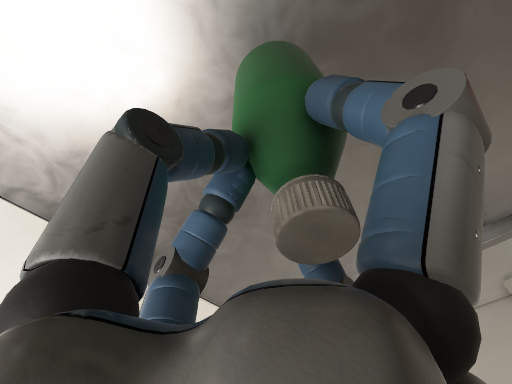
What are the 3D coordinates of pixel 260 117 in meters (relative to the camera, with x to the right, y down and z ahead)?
(0.002, -0.038, 0.142)

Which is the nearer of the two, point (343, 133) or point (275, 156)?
point (275, 156)

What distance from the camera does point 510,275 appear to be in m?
1.229

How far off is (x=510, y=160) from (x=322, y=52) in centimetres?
34.1

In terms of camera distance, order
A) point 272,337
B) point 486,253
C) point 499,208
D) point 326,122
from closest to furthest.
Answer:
point 272,337 < point 326,122 < point 499,208 < point 486,253

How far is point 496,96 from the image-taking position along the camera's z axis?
1.184 feet

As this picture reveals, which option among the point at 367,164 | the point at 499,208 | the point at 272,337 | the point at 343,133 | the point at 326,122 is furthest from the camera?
the point at 499,208

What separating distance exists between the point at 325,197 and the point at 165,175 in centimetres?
5.4

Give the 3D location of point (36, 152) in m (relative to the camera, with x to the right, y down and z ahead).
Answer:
(-0.310, -0.056, 0.397)

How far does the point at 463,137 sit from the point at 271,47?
0.173 m

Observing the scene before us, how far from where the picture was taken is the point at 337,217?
9.8cm

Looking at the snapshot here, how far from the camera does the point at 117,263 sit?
0.053 metres

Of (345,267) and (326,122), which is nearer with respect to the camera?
(326,122)

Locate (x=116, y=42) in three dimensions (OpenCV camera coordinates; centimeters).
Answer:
(-15.5, -16.6, 31.3)

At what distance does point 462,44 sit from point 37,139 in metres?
0.547

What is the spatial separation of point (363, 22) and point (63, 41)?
33.0 cm

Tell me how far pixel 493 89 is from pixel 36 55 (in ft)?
1.804

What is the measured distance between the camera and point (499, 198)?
18.54 inches

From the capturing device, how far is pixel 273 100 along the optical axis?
0.466 ft

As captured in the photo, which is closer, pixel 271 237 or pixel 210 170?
pixel 210 170

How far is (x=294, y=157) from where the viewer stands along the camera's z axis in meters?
0.124

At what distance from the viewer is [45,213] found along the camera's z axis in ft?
1.541

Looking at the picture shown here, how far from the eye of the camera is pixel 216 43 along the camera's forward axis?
0.316 meters
